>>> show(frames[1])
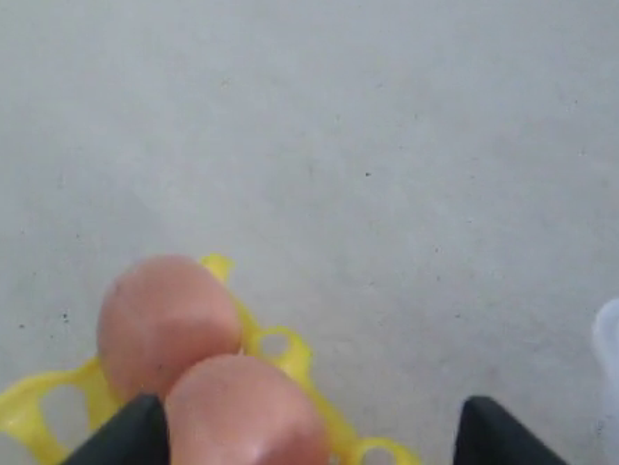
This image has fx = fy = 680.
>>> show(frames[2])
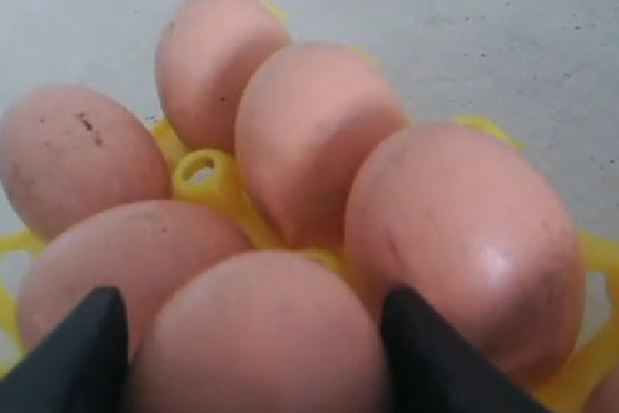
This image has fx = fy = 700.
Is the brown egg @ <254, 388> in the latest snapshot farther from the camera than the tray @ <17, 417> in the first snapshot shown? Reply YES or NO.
NO
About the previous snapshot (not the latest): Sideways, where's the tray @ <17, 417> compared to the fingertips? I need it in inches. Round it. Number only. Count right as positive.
-4
